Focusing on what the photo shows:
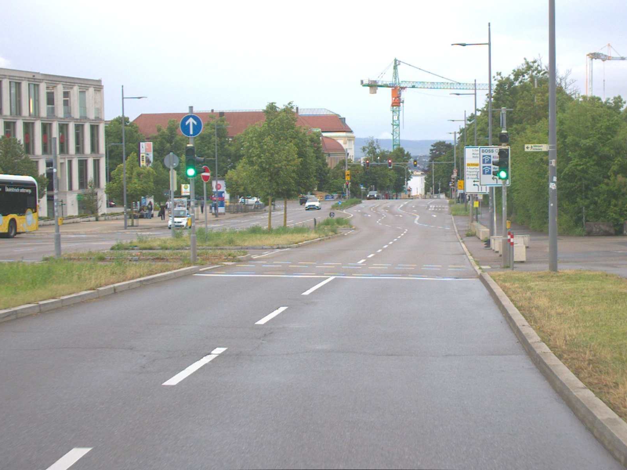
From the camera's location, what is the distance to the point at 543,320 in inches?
651

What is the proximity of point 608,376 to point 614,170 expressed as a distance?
57.6 metres

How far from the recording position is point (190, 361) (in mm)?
12948

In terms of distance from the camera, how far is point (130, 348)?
14.0m

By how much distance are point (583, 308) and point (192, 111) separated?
18.6 meters

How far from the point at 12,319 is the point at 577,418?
940 centimetres

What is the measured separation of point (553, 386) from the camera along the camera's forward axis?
446 inches

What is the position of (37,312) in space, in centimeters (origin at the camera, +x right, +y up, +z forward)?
(-376, -105, 1831)

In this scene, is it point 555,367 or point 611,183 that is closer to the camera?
point 555,367

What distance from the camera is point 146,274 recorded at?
25935 millimetres

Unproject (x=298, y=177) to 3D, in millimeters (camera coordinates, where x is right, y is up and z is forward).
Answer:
(-744, 2919, 68486)

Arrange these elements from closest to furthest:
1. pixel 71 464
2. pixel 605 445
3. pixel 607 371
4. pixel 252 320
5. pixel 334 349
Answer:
pixel 71 464
pixel 605 445
pixel 607 371
pixel 334 349
pixel 252 320

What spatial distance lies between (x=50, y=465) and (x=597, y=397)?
4228 mm

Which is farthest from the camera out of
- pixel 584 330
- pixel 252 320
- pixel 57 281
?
pixel 57 281

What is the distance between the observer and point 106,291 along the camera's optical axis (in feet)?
71.9

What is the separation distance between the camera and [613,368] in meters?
11.9

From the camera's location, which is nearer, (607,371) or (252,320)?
(607,371)

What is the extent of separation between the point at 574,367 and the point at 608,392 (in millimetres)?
1527

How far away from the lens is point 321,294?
22.5 meters

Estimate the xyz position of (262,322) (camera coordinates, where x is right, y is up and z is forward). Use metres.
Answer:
(-0.65, -1.10, 17.11)

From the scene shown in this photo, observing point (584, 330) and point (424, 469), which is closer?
point (424, 469)

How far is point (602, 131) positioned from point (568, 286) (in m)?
47.4

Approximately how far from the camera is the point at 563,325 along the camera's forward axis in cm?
1577
